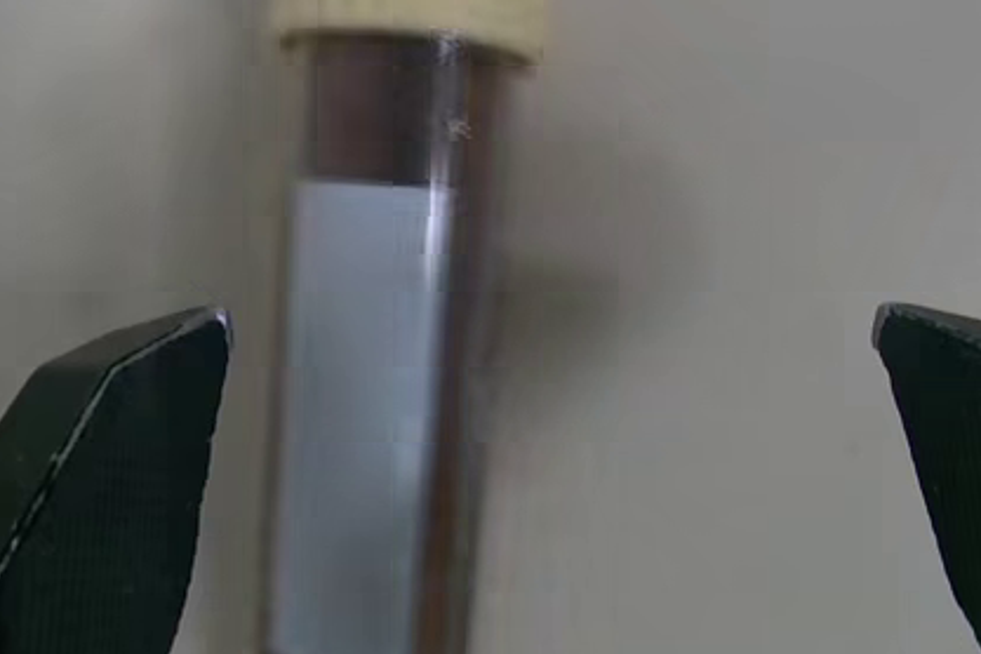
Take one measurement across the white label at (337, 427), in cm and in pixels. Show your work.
Actual size ≈ 1.9 cm
Edges: (283, 424), (431, 433)
Size in pixels = √((431 − 283)² + (433 − 424)²) = 148 px
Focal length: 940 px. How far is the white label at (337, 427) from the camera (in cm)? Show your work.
Distance = focal length × actual size ÷ size in pixels = 940 × 1.9 ÷ 148 = 12.1 cm
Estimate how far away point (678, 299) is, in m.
0.134
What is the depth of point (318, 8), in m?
0.115
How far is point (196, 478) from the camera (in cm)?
9.3
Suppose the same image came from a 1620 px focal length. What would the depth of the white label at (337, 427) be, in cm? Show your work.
Distance = focal length × actual size ÷ size in pixels = 1620 × 1.9 ÷ 148 = 20.8 cm
